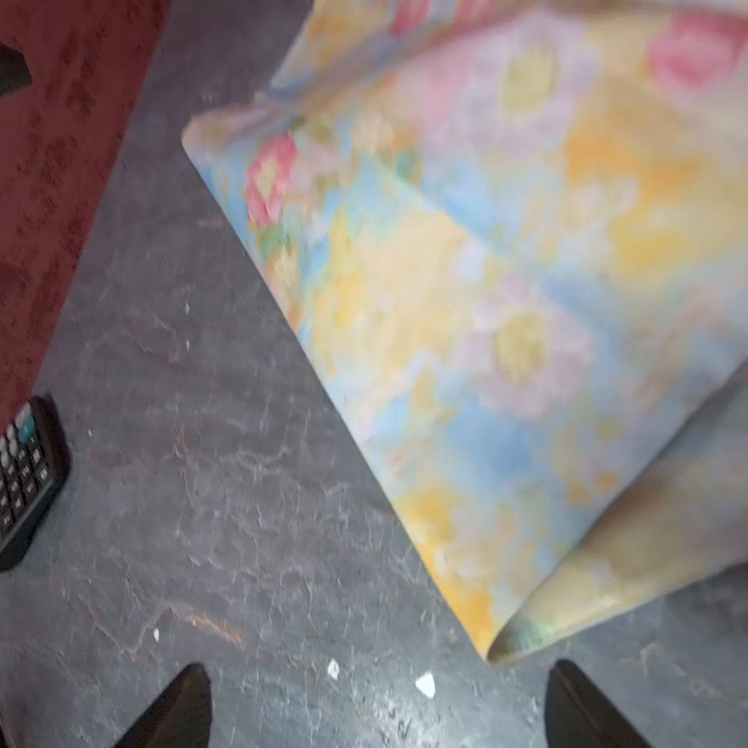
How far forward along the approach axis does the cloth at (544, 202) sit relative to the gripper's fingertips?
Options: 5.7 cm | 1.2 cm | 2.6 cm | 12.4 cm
12.4 cm
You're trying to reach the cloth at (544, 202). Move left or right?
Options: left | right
right
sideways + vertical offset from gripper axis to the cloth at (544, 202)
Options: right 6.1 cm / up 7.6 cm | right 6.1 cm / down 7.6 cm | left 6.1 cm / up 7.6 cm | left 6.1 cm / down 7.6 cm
right 6.1 cm / up 7.6 cm
